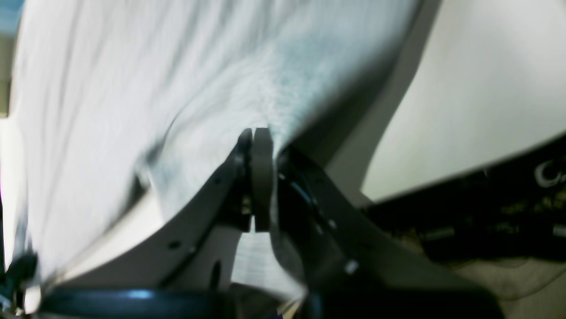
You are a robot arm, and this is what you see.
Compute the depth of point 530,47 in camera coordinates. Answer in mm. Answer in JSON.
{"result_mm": 95}
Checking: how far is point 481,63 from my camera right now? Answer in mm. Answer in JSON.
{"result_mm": 103}
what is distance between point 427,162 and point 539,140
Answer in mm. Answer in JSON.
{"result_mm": 39}
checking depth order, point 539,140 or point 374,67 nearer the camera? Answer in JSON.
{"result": "point 539,140"}
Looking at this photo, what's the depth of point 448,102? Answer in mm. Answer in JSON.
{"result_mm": 109}
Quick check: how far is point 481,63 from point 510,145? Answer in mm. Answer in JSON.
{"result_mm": 36}
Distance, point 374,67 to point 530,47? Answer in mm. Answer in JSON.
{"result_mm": 59}
